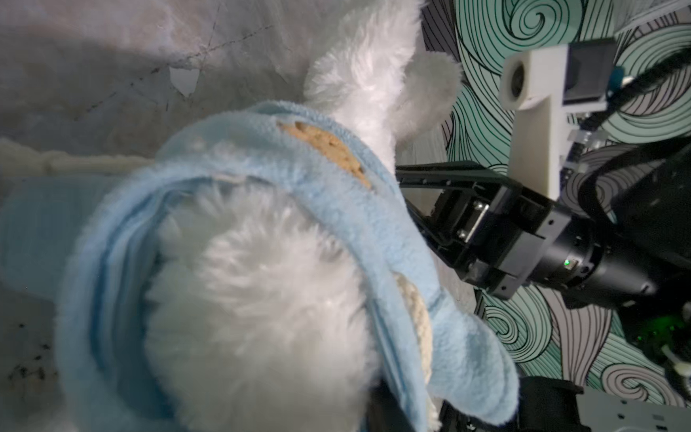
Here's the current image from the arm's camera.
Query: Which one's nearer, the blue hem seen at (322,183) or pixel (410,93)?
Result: The blue hem seen at (322,183)
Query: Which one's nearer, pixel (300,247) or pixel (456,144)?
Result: Pixel (300,247)
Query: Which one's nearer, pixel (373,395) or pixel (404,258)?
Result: Pixel (373,395)
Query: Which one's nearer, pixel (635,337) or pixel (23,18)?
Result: Pixel (23,18)
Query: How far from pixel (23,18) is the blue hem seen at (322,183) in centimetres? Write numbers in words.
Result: Fourteen centimetres
